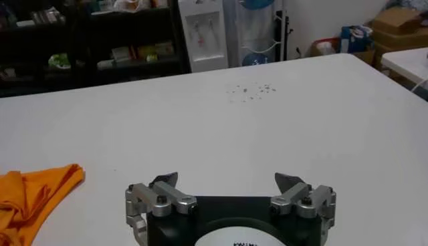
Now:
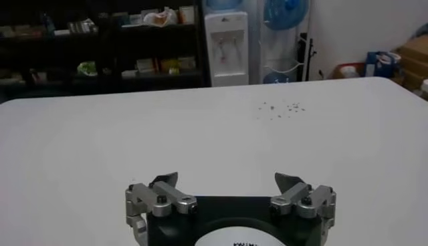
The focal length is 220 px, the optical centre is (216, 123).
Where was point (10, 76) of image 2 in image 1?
out of view
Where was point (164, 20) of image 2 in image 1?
[136, 5]
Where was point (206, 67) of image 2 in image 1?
[184, 52]
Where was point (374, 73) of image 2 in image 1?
[348, 48]
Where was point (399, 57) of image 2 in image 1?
[371, 30]
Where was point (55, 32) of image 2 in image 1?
[17, 23]
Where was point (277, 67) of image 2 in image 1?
[255, 48]
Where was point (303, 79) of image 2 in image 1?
[281, 58]
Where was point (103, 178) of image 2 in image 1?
[87, 171]
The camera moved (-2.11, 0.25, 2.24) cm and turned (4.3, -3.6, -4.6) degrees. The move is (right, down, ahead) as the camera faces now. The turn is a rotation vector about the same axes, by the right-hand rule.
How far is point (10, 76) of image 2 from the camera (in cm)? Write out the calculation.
Same point in image 1: out of view, so can't triangulate
Depth: about 202.3 cm
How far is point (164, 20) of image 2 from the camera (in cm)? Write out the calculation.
Same point in image 1: (136, 5)
Lens distortion: small
With the camera's turn undone = (136, 5) rotated by (-4.3, 3.6, 4.6) degrees = (162, 22)
Shift in x = 162 - 164 = -2 px, too small to triangulate
Depth: about 156.4 cm
